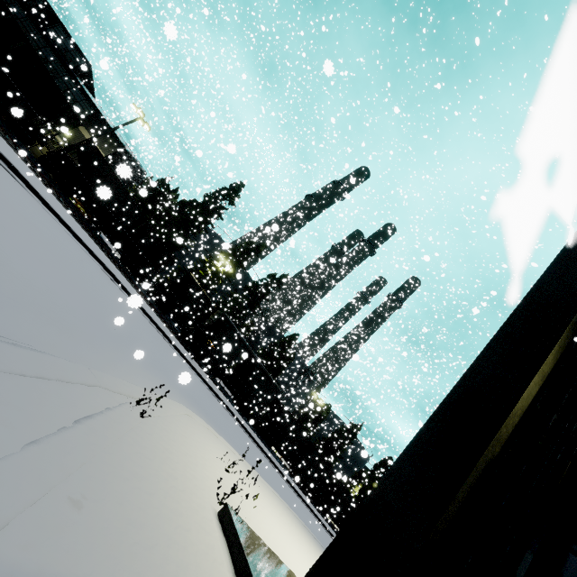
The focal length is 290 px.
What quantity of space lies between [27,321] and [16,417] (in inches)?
96.8

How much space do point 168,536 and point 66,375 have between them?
74.8 inches

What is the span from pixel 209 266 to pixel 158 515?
118 ft

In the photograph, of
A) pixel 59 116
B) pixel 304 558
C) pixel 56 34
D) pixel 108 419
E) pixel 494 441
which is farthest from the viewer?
pixel 56 34

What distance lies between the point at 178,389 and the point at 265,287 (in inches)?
1249

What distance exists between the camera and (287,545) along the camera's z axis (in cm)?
710

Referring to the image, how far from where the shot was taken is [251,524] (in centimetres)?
552

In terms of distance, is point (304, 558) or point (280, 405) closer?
point (304, 558)

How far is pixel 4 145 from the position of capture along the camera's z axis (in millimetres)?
12852

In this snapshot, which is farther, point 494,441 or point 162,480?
point 162,480

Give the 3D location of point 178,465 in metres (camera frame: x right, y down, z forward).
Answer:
(-1.62, 2.60, 4.24)

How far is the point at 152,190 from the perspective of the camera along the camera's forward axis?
33938 millimetres

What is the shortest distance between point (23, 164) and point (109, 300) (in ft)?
32.6

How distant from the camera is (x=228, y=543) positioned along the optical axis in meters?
3.80

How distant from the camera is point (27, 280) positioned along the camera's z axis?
16.1 feet

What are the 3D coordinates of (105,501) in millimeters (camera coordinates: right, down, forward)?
(-1446, 1689, 2285)

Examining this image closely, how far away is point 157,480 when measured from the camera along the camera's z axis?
3326 millimetres

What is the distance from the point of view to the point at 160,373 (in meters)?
9.77

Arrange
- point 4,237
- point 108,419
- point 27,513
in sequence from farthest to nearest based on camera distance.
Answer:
point 4,237, point 108,419, point 27,513

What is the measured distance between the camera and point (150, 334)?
1449 centimetres

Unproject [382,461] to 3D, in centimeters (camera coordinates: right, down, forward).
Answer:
(2145, 3931, 6569)

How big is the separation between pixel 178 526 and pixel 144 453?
0.94m

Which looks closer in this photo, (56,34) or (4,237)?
(4,237)
